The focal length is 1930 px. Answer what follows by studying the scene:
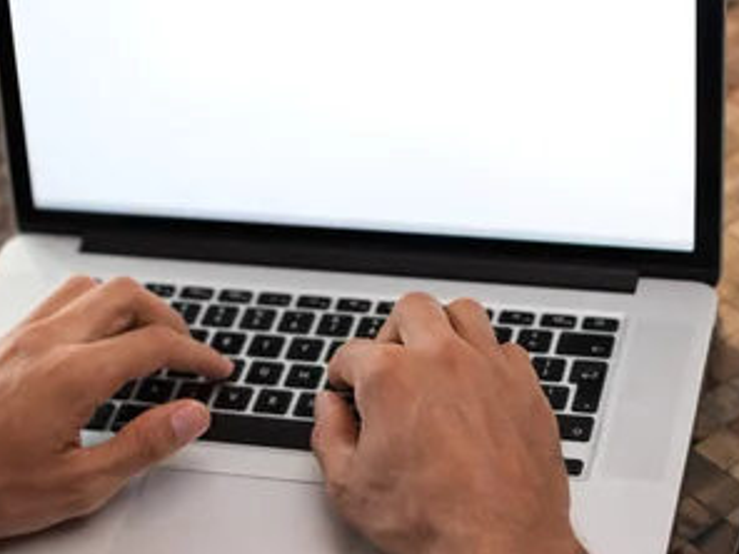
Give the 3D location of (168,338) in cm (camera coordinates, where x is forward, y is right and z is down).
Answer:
(111, -12, 4)

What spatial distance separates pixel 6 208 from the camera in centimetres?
137

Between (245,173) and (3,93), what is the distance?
0.17 metres

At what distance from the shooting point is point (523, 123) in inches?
45.5

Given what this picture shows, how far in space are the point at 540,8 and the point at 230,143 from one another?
222mm

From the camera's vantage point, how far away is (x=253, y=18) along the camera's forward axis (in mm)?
1180

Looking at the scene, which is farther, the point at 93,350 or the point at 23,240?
the point at 23,240

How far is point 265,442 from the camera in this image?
1.10 meters

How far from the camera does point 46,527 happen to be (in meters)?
1.06

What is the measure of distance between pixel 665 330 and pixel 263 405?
241mm

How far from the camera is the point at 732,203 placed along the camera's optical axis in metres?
1.27

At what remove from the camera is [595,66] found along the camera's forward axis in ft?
3.70

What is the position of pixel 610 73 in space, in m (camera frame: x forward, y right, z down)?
(1.13, 0.14, -0.12)

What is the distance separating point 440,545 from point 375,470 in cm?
7

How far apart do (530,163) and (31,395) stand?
13.0 inches

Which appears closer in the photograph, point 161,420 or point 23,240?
point 161,420

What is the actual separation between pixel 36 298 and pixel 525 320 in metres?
0.32

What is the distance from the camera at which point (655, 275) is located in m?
1.17

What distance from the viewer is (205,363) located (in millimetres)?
1119

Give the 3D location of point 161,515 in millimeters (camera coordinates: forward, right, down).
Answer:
(1062, -115, 131)
